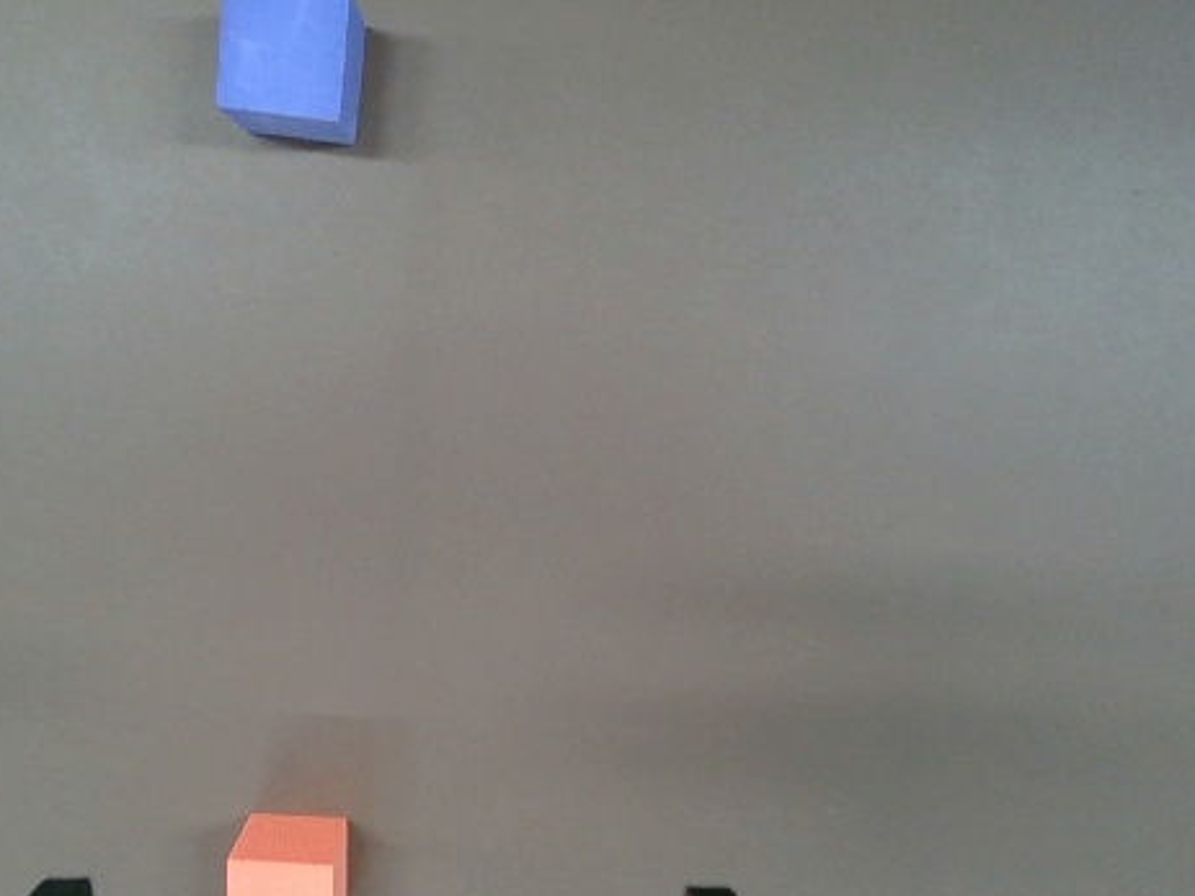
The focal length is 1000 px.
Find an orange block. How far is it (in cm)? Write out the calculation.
Location: (287, 886)
Opposite edges: (225, 889), (347, 889)
Span in the image = 347 - 225 = 122 px
True span ≈ 6.8 cm
Depth = focal length · true span / span in the image = 1000 · 6.8 / 122 = 55.7 cm
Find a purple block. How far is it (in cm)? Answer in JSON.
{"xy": [290, 58], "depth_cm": 47.0}
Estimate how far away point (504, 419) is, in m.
0.56
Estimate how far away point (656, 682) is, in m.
0.59
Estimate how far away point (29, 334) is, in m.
0.56
